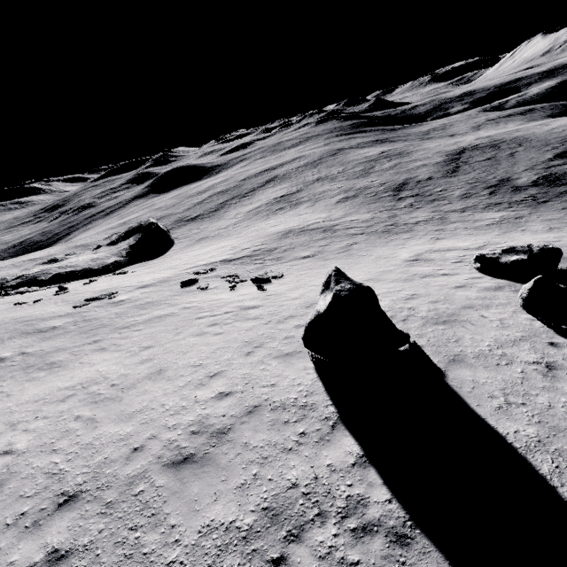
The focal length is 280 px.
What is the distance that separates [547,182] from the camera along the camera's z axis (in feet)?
101

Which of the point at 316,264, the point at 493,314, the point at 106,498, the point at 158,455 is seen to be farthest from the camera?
the point at 316,264

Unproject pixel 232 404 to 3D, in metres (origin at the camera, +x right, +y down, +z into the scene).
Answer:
(-1.37, 3.24, 7.60)

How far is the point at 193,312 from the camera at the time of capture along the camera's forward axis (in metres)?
14.3

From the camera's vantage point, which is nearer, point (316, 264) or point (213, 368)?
point (213, 368)

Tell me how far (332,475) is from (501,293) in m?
11.3

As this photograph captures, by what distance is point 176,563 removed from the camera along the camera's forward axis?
4.62 m

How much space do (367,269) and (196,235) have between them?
4226cm

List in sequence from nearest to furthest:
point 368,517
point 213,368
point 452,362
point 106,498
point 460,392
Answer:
1. point 368,517
2. point 106,498
3. point 460,392
4. point 452,362
5. point 213,368

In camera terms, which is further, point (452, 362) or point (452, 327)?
point (452, 327)

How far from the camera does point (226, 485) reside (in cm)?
567

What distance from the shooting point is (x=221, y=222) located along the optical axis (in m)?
55.3

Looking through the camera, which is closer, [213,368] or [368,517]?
[368,517]

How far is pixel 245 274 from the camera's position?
2122 cm

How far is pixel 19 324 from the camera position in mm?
16609

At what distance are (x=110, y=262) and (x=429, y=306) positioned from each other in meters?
39.5

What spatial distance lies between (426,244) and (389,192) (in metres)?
21.0

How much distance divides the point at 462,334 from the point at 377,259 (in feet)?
36.3

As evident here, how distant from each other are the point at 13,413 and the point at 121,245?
1651 inches

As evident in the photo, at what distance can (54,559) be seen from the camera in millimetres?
4926

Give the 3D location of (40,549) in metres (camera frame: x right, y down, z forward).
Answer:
(-4.37, 4.78, 5.09)

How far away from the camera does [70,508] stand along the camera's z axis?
5695mm

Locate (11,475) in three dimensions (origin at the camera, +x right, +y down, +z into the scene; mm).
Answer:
(-6327, 4469, 6605)
